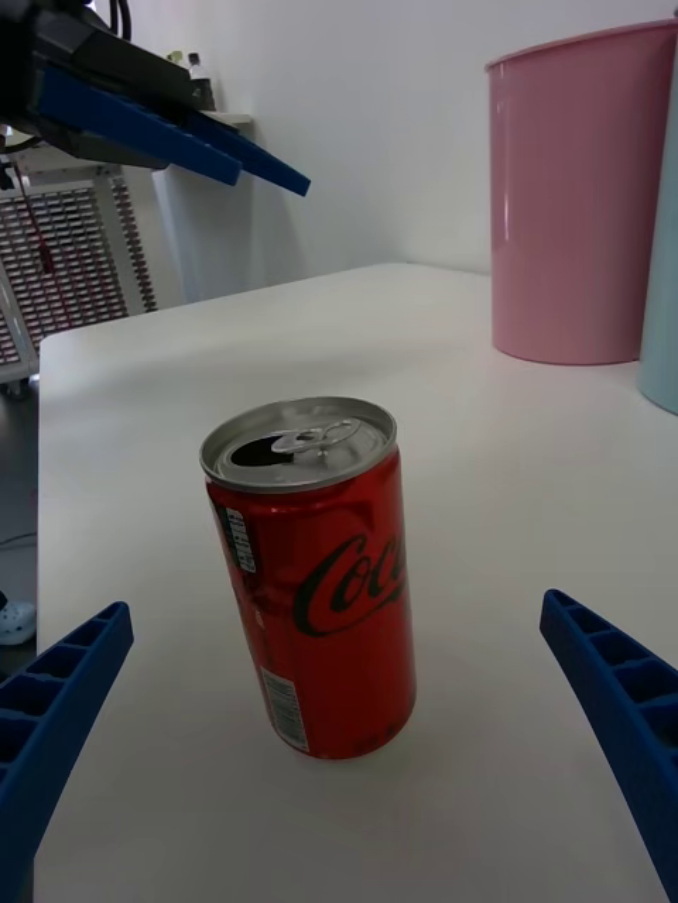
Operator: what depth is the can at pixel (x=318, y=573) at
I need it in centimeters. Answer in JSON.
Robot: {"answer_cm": 13.4}
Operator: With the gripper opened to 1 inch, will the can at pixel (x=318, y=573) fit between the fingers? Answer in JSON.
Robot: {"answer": false}
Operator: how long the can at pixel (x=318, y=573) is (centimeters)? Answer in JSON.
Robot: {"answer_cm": 11.0}
